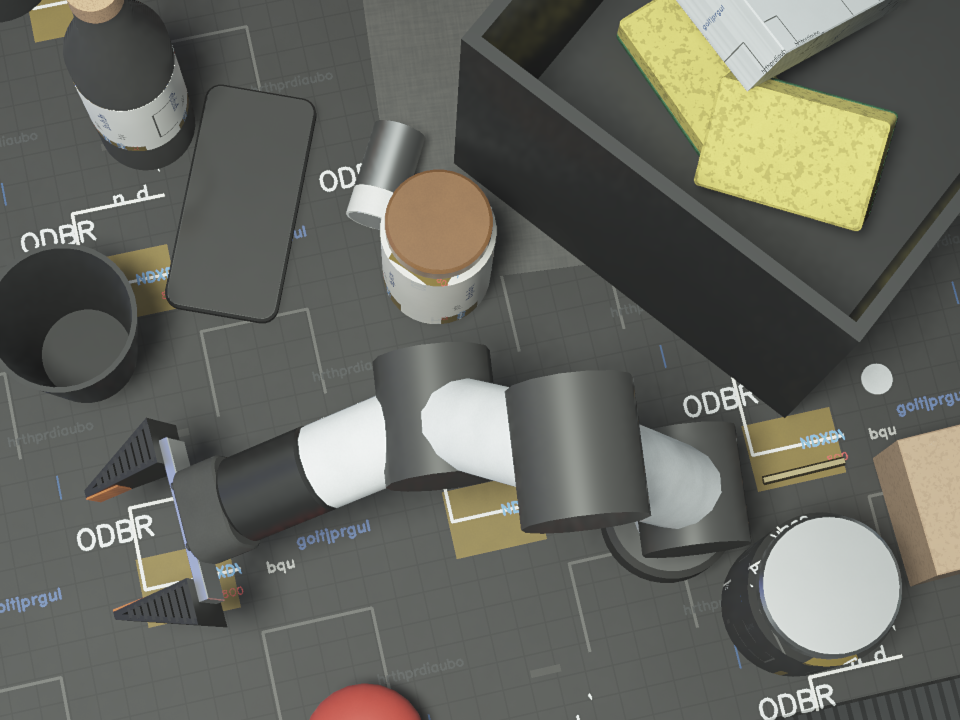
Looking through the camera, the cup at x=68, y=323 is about 4.2ft away.
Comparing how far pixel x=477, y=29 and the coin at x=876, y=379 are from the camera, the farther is the coin at x=876, y=379.
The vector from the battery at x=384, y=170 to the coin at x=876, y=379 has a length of 1.1ft.
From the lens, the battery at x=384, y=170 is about 4.2ft away.
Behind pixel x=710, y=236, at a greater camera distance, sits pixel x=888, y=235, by 0.7ft.
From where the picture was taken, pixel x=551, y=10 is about 3.9ft away.
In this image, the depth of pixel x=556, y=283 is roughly 4.2ft.
